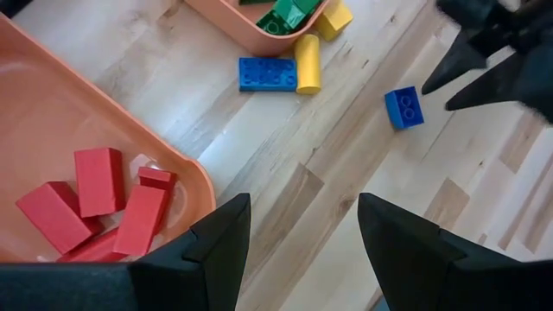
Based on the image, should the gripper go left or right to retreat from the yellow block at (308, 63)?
left
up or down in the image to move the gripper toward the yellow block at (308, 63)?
up
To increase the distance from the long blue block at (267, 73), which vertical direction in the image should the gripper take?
down
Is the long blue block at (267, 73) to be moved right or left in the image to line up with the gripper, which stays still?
right
